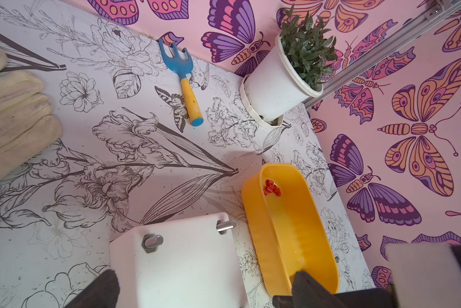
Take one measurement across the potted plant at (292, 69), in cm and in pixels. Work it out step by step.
Real span ≈ 15.2 cm
Edges: (268, 54), (322, 88)
Apparent span = √((322 − 268)² + (88 − 54)²) = 64 px
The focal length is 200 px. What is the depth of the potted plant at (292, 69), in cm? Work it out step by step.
Depth = focal length × real span / apparent span = 200 × 15.2 / 64 = 47.5 cm
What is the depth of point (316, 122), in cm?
79.9
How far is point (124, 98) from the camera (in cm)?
32.8
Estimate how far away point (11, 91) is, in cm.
23.2
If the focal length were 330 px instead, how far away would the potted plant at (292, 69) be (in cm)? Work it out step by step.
Depth = focal length × real span / apparent span = 330 × 15.2 / 64 = 78.4 cm
